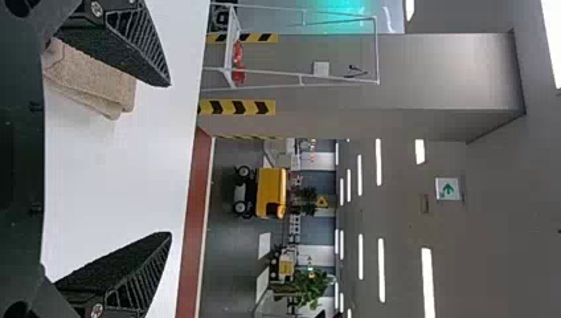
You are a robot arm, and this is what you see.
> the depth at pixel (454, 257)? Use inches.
126
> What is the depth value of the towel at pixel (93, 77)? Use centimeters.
34
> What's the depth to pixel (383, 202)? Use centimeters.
637
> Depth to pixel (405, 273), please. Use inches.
188
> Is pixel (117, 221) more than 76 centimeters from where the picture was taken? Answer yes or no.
No.
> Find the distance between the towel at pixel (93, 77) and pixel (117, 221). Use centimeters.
21
